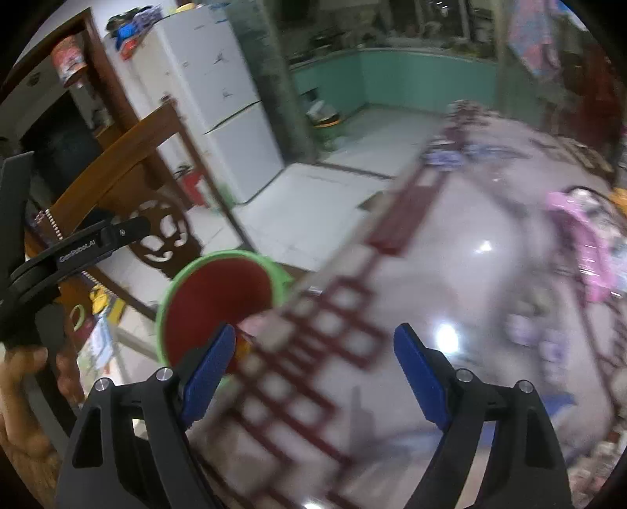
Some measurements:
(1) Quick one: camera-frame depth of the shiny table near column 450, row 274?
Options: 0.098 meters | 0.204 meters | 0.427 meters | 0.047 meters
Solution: 0.204 meters
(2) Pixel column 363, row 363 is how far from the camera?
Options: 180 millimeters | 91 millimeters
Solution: 180 millimeters
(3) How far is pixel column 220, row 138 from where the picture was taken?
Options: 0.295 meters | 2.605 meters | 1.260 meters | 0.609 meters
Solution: 1.260 meters
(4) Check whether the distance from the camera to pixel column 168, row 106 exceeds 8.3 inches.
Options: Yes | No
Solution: Yes
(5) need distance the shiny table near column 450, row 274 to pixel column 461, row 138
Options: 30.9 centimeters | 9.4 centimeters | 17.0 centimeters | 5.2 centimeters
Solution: 30.9 centimeters
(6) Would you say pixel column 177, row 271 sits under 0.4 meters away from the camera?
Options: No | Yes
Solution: No
